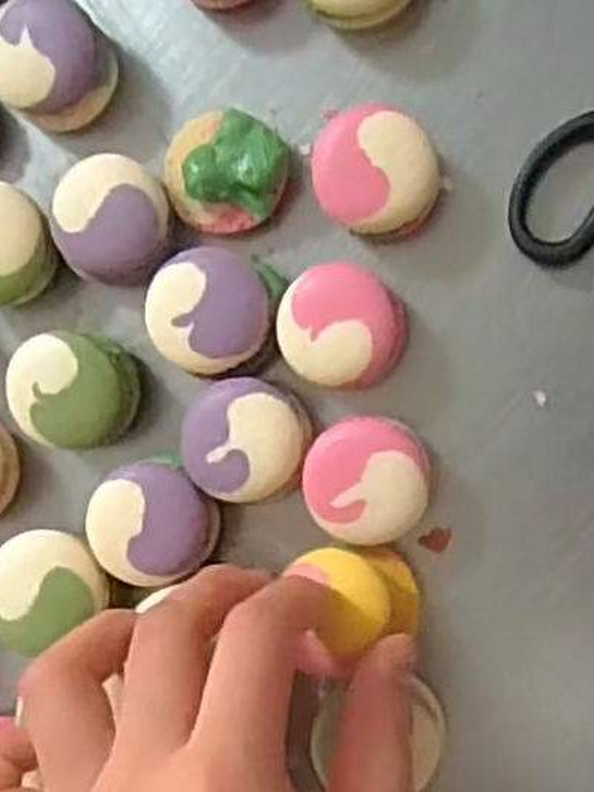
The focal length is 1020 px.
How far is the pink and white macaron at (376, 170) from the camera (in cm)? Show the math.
Endpoints: (310, 170), (441, 170)
Real size ≈ 3.9 cm
Size in the image = 441 − 310 = 131 px
Depth = focal length × real size / size in the image = 1020 × 3.9 / 131 = 30.4 cm
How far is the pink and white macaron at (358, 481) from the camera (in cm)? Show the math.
Endpoints: (301, 481), (431, 481)
Real size ≈ 3.9 cm
Size in the image = 431 − 301 = 130 px
Depth = focal length × real size / size in the image = 1020 × 3.9 / 130 = 30.6 cm
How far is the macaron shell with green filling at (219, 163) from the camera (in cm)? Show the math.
Endpoints: (227, 108), (227, 236)
Real size ≈ 3.9 cm
Size in the image = 236 − 108 = 128 px
Depth = focal length × real size / size in the image = 1020 × 3.9 / 128 = 31.1 cm
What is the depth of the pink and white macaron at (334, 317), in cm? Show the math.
Endpoints: (275, 324), (407, 324)
Real size ≈ 4.0 cm
Size in the image = 407 − 275 = 132 px
Depth = focal length × real size / size in the image = 1020 × 4.0 / 132 = 30.9 cm
